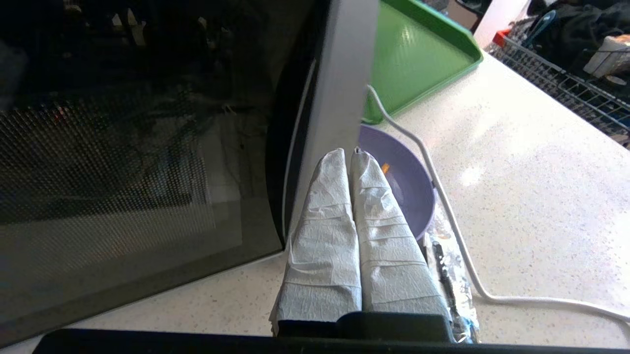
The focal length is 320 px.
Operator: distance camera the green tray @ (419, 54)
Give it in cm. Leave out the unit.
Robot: 58.3
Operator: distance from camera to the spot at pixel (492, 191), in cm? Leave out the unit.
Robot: 42.9
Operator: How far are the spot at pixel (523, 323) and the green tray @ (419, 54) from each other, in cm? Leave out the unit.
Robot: 45.8
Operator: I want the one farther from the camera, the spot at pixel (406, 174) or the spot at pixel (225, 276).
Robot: spot at pixel (406, 174)
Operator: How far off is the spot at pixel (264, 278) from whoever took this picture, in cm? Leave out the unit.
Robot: 29.7
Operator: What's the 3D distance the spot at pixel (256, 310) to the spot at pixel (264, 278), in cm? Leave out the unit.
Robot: 2.9
